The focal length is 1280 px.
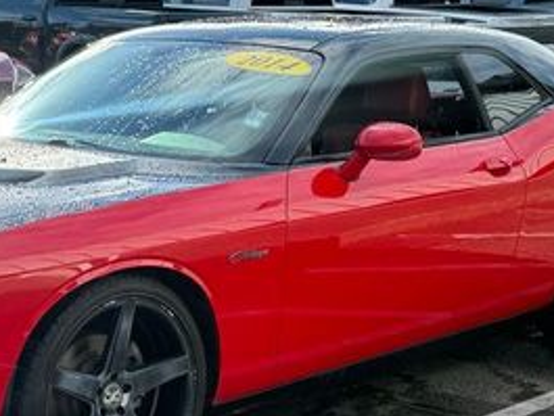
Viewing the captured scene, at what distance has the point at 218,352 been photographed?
4.05 metres

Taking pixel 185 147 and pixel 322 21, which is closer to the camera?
pixel 185 147

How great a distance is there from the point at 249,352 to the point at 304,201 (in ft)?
1.76

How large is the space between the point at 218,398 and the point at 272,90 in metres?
1.15

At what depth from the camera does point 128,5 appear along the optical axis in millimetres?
14687

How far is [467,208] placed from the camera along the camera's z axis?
16.3 ft

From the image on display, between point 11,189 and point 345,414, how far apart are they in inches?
69.4

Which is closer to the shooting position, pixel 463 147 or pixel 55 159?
pixel 55 159

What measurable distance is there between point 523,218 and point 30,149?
6.66 feet

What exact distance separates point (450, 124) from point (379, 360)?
3.22ft

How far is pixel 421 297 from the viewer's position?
4808mm

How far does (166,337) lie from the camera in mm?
3906

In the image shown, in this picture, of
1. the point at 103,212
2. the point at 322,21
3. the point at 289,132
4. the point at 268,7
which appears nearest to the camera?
the point at 103,212

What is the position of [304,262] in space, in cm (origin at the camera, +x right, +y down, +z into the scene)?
(9, 18, 426)

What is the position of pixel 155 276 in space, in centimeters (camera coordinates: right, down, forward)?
(-37, 21, 384)

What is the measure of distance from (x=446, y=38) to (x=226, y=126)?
1223mm

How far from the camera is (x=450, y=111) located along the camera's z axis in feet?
16.9

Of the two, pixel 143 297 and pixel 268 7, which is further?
pixel 268 7

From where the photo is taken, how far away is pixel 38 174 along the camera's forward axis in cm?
403

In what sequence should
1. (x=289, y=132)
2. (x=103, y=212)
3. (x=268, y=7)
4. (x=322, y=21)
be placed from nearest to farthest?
(x=103, y=212) < (x=289, y=132) < (x=322, y=21) < (x=268, y=7)

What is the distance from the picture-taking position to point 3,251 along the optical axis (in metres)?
3.40

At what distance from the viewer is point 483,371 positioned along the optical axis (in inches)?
221

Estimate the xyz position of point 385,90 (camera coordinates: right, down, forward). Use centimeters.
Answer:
(40, -43, 484)
